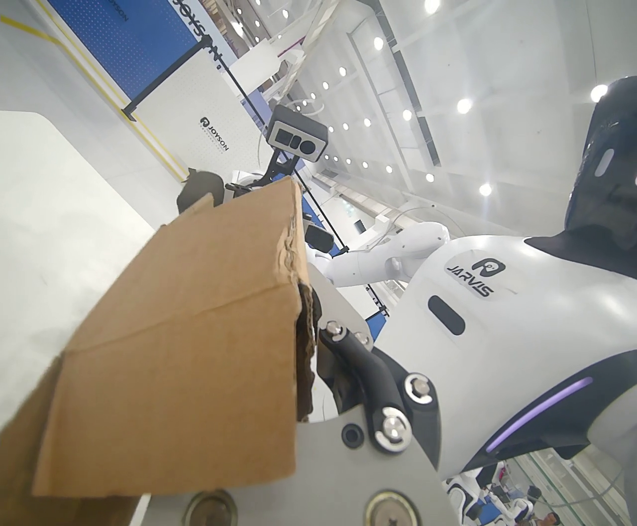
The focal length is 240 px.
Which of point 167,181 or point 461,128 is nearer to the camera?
point 167,181

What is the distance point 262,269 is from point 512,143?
5.342 m

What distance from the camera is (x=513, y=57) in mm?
2866

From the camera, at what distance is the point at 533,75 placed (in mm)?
2813

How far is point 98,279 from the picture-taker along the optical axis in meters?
0.405

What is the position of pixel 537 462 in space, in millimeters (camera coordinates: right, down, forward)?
(3715, 3117, 3335)

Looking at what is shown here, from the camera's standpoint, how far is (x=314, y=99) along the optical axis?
22.023 ft

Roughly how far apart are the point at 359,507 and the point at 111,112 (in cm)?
318.9

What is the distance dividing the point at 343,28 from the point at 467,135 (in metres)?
3.400

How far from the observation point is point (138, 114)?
2411 mm

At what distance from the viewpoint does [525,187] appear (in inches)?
154.02

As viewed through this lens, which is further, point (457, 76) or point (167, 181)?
point (457, 76)

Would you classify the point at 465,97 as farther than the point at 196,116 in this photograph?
Yes

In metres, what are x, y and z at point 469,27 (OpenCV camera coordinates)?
(2.344, -3.408, 3.026)

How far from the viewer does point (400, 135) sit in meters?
5.469

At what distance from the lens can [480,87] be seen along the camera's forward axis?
3.501 meters

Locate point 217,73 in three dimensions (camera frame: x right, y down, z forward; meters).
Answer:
(-0.882, -1.957, 2.306)

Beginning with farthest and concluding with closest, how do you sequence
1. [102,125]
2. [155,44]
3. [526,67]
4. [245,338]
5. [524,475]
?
[524,475] > [526,67] > [155,44] > [102,125] > [245,338]

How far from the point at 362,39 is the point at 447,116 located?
2.338 m

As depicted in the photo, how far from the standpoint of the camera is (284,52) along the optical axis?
510.5 cm

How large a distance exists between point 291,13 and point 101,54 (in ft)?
15.185

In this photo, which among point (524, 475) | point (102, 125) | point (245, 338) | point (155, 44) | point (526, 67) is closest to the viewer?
point (245, 338)

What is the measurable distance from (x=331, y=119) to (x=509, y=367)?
8.022m
